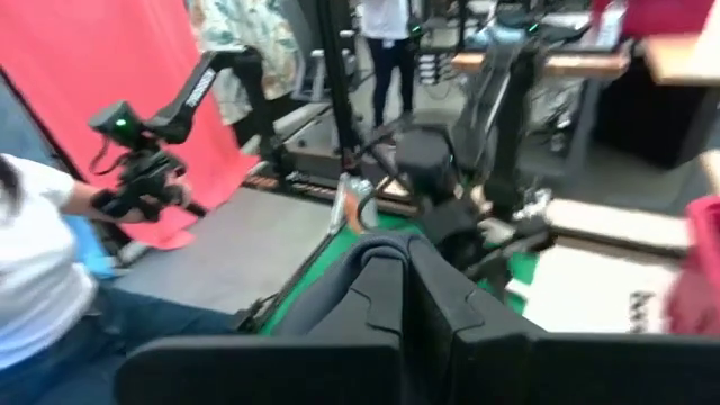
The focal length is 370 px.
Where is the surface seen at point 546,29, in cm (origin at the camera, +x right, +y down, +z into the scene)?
(107.1, -99.6, 207.2)

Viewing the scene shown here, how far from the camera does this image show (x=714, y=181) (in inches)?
33.59

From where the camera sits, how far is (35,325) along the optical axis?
2.515ft

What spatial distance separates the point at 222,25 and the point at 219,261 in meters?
1.978

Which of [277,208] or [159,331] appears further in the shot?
[277,208]

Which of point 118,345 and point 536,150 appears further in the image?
point 536,150

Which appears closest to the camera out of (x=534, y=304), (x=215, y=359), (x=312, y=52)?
(x=215, y=359)

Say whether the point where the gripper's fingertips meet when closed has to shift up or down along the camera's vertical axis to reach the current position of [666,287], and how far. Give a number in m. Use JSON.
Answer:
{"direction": "down", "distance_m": 0.131}

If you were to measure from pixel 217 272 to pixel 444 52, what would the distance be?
6.225 feet

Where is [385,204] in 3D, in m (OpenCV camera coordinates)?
(0.064, 0.002, 0.915)

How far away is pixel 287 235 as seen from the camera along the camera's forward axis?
239.2cm

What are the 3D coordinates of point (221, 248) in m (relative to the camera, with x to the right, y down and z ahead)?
(-0.909, 0.294, 2.376)

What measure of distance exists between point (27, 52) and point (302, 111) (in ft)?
7.635

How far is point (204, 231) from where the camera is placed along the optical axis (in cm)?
255.4

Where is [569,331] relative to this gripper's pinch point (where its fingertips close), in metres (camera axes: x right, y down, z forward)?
(0.347, 0.200, 0.505)

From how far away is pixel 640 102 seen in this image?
2.391m

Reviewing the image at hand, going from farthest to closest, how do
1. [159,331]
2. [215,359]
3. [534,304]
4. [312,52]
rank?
[312,52], [159,331], [534,304], [215,359]

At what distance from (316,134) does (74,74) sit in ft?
6.442

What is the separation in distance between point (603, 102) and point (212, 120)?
2975 millimetres

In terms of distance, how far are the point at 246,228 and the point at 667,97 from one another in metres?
2.839

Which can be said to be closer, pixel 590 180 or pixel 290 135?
pixel 590 180

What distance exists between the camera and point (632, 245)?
74.5cm

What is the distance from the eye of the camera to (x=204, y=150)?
110.85 inches

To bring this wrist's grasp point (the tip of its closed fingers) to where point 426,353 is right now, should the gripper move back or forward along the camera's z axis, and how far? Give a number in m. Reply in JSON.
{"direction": "back", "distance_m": 0.033}

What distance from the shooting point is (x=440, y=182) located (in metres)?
0.436

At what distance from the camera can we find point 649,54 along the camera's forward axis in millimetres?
1679

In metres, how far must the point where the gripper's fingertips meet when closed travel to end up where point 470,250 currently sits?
0.339
